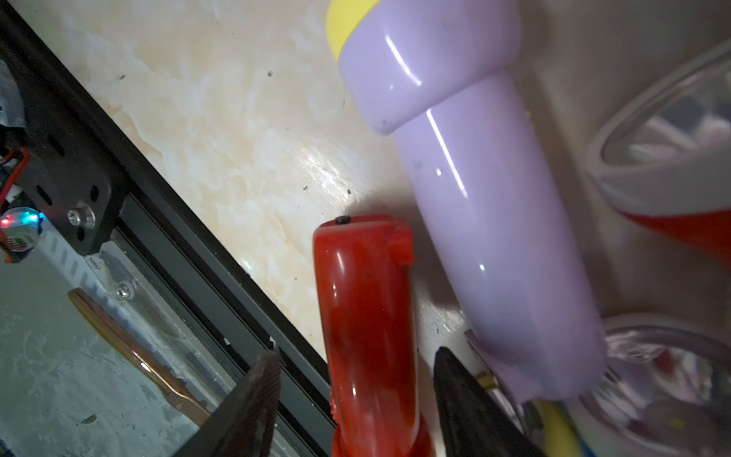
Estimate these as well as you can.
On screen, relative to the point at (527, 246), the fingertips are lower.
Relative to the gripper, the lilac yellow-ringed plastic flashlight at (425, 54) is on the right.
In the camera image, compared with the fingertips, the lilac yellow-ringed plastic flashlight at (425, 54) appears higher.
